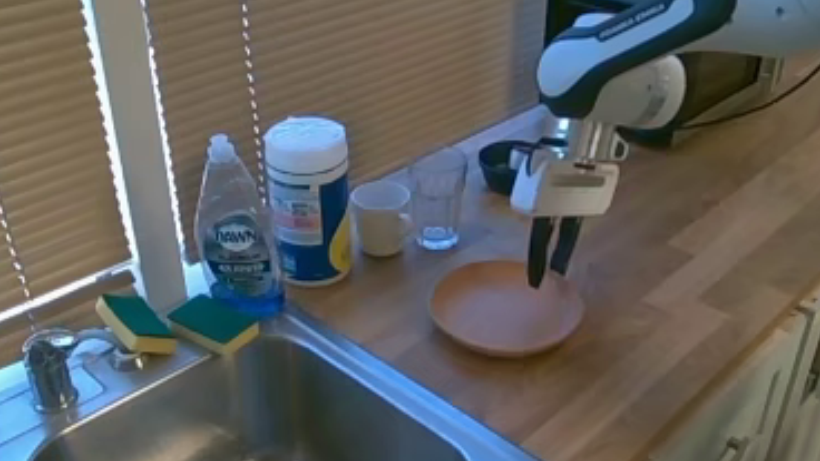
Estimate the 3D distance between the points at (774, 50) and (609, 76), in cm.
16.0
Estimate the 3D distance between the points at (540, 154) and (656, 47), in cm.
22.9
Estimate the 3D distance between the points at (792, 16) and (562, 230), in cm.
44.4
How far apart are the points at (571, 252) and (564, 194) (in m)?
0.103
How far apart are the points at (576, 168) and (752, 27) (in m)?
0.320
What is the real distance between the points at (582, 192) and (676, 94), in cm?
19.0
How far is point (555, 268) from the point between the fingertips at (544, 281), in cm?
3.1
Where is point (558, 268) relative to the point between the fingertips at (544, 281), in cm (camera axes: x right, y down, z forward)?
2.1, -1.7, 1.6
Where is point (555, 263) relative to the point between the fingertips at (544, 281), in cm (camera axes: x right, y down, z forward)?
1.8, -2.3, 1.8
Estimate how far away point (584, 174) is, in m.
1.146
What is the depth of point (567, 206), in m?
1.129
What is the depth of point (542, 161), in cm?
106.7
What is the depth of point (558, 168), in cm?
108.9
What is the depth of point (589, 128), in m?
1.090
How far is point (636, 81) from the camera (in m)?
0.982
